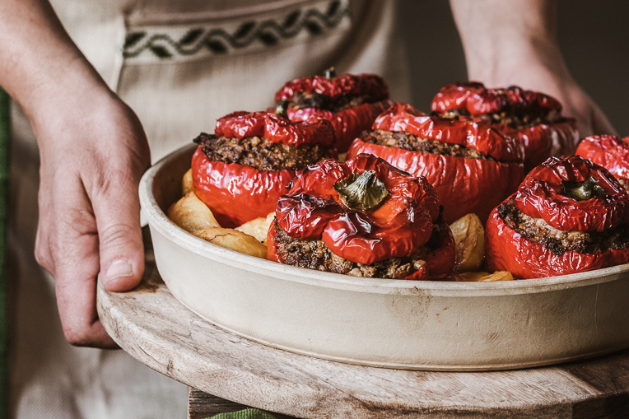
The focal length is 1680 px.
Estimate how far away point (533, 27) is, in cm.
133.0
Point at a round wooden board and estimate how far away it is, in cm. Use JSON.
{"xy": [448, 396], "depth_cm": 88.2}
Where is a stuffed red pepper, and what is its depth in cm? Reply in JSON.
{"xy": [362, 224], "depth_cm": 89.2}
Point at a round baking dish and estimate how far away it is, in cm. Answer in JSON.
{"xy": [421, 303], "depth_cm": 87.4}
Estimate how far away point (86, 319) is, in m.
1.00
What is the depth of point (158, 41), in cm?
133.1
